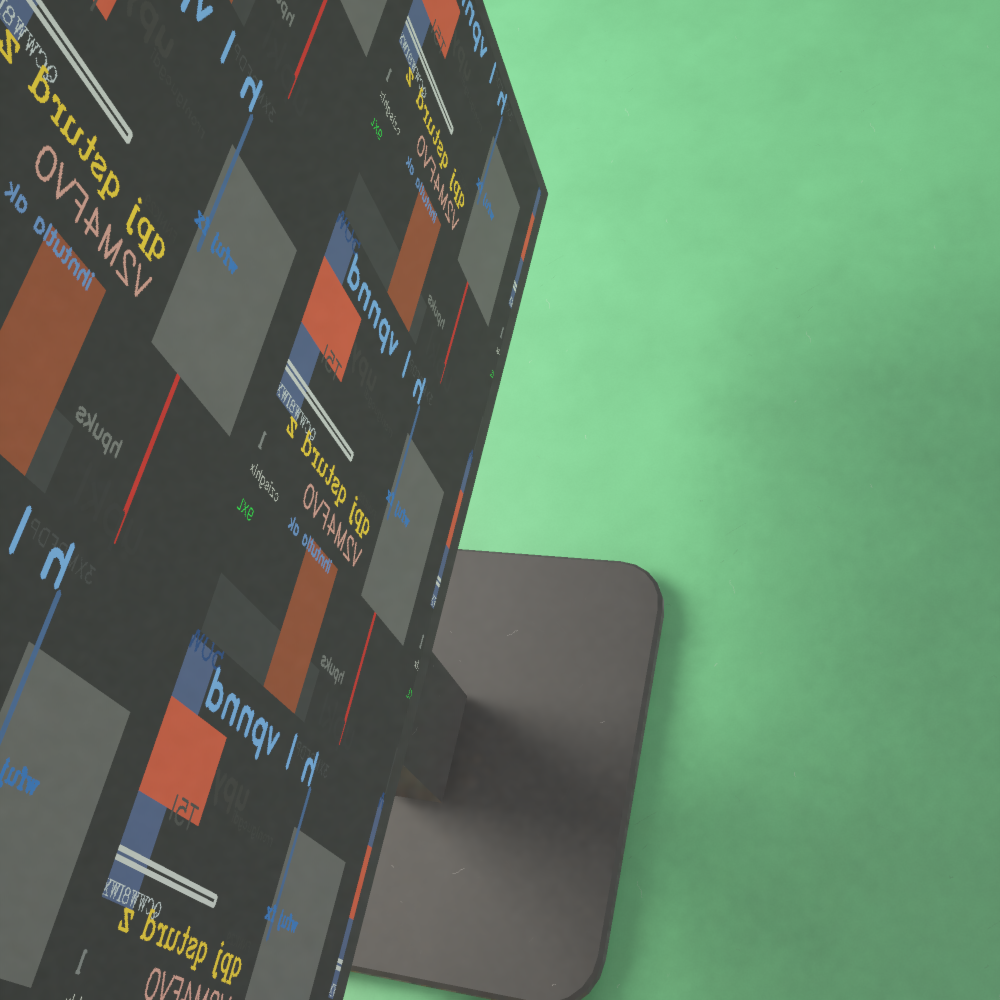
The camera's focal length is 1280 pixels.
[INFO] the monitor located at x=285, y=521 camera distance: 17.2 inches
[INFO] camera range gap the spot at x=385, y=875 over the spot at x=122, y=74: 10.6 inches
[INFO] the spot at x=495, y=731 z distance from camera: 24.8 inches
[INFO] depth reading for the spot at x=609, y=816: 23.3 inches
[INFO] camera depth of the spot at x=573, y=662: 25.1 inches
